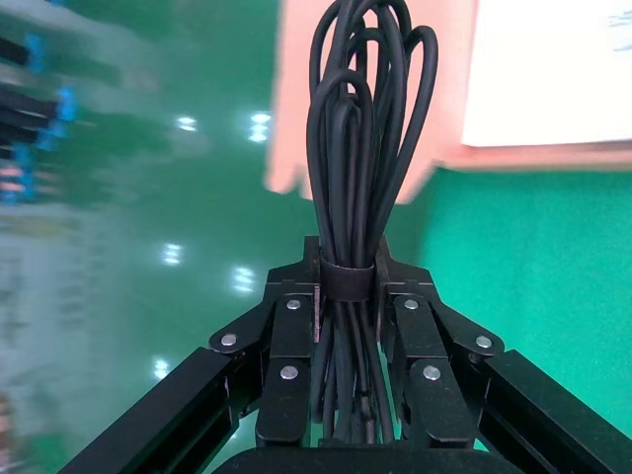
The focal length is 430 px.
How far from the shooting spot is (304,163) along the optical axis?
512mm

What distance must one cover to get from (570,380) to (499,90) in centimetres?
26.4

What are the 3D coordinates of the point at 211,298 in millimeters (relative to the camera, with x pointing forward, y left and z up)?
(718, 173, -103)

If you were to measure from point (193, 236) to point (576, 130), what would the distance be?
600 millimetres

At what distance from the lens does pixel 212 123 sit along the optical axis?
2.350ft

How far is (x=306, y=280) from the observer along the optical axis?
13.9cm

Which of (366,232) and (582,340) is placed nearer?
(366,232)

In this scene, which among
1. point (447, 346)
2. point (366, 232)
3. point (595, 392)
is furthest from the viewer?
point (595, 392)

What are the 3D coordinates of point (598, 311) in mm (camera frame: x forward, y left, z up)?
(343, -230, -61)

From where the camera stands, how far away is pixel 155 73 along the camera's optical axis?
865 mm

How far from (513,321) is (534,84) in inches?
8.35

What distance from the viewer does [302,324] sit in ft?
0.369

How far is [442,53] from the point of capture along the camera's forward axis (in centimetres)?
39.7

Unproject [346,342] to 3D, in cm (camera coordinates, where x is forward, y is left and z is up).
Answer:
(14.7, -1.0, -3.6)

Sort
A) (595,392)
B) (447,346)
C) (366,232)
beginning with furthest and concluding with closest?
(595,392), (366,232), (447,346)

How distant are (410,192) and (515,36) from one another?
0.547 ft

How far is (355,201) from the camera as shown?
14.3 centimetres

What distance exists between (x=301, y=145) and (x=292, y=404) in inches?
17.73

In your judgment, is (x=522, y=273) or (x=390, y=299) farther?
(x=522, y=273)

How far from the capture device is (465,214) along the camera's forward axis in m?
0.419

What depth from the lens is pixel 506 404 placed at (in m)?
0.095

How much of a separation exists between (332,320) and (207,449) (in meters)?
0.066
